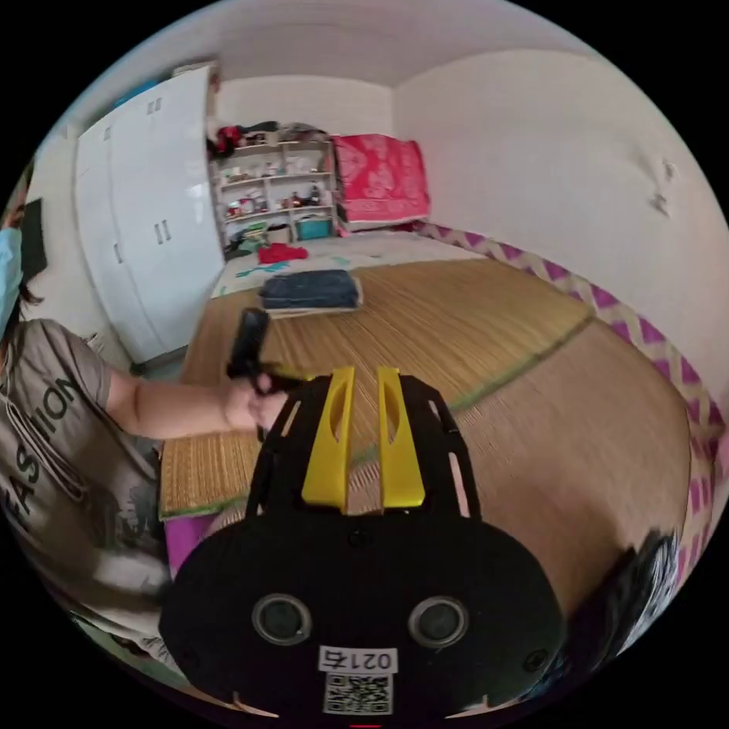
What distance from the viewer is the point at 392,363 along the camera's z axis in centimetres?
78.3

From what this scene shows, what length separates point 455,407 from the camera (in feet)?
2.08

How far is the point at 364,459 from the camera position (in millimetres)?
509

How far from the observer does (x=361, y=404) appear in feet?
2.12

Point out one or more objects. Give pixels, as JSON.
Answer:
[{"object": "white wardrobe", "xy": [148, 223]}, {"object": "straw mat", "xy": [474, 316]}]
